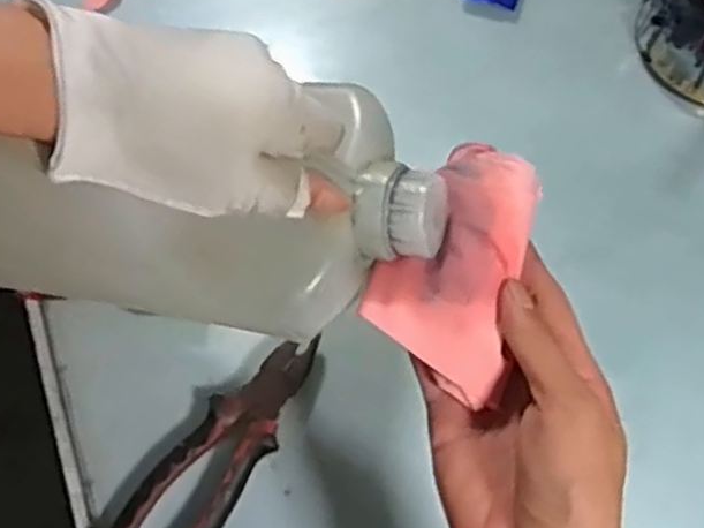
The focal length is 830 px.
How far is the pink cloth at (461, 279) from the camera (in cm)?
39.8
